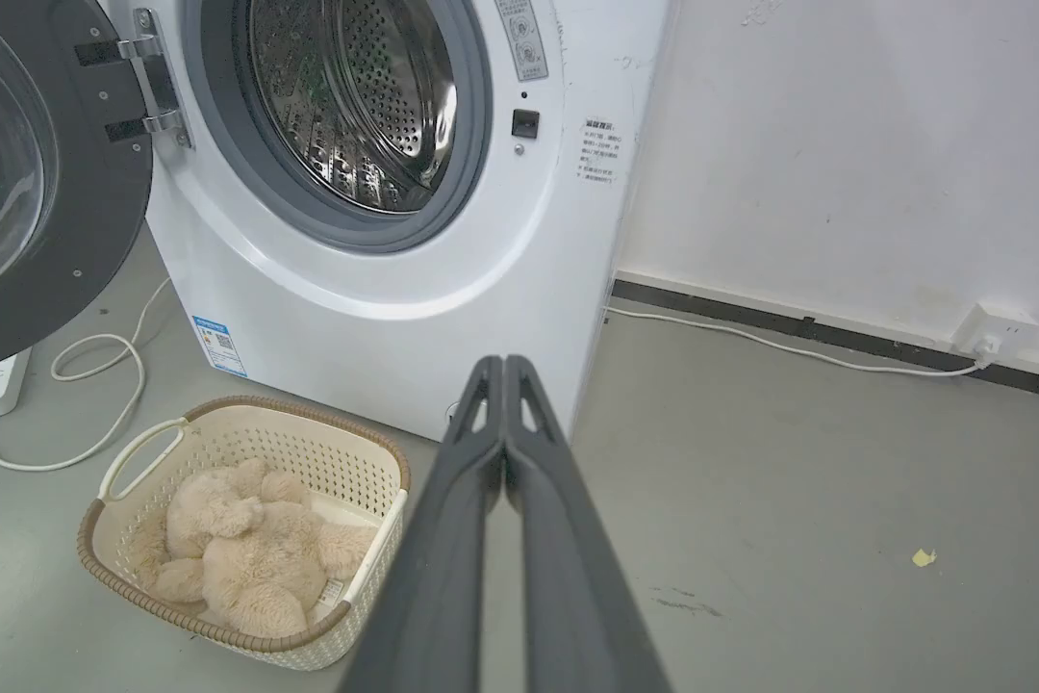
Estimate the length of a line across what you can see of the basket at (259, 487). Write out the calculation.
True span ≈ 25.3 cm
Edges: (197, 634), (294, 405)
Span in the image = sqrt((294 - 197)^2 + (634 - 405)^2) = 249 px
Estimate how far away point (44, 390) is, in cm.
77.5
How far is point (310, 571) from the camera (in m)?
0.50
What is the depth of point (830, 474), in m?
0.71
